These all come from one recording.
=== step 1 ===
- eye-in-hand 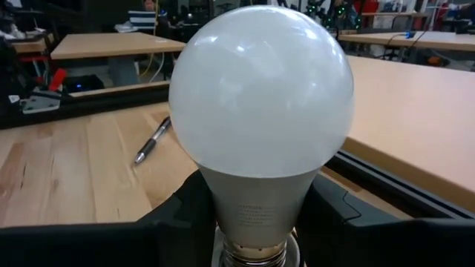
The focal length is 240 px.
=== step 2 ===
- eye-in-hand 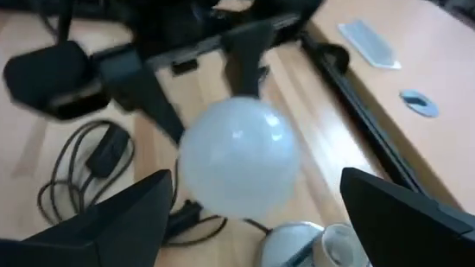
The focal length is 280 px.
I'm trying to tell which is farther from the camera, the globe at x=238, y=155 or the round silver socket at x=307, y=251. the round silver socket
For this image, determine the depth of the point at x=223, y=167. 12.7 centimeters
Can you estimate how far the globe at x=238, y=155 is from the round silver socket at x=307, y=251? 15.0 centimeters
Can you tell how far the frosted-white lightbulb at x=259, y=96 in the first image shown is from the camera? 5.4 centimeters
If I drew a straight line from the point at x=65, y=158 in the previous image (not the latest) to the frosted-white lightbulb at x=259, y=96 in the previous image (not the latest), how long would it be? 34.0 centimeters
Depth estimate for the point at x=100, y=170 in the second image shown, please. 27.5 centimeters
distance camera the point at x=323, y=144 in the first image 6.0 centimeters
